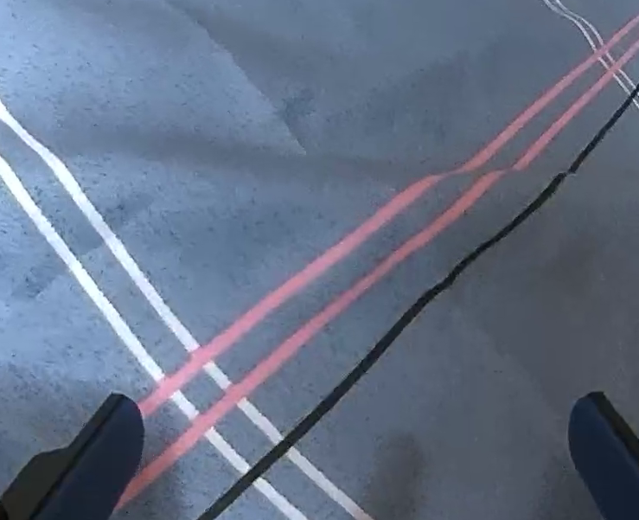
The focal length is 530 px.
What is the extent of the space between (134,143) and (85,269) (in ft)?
0.146

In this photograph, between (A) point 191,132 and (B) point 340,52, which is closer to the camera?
(A) point 191,132

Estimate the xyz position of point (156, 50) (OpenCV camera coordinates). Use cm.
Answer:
(-6.1, -7.6, 17.8)

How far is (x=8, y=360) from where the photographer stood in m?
0.132

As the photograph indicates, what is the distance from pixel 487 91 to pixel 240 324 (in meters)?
0.160

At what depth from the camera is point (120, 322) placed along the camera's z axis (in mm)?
146

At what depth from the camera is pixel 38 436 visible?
130 millimetres

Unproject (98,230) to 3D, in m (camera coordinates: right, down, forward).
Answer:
(-0.067, -0.009, 0.150)

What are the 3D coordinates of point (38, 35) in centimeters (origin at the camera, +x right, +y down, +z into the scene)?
(-10.5, -8.1, 16.4)

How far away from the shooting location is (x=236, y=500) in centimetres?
14.2

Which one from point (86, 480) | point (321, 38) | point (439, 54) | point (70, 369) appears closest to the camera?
point (86, 480)

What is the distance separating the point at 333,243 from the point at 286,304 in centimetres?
2.6

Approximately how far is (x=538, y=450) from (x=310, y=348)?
9.5cm

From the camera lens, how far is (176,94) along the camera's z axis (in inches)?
6.88

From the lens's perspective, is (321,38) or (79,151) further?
(321,38)

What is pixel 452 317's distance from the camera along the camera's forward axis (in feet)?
0.602

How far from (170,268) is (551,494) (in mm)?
158

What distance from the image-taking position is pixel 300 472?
0.150 m

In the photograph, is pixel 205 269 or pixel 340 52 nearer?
pixel 205 269

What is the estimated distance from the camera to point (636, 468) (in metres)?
0.075

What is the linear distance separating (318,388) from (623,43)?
12.67 inches

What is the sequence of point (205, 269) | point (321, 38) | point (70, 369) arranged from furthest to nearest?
point (321, 38) → point (205, 269) → point (70, 369)

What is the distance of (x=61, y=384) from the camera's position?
0.136m
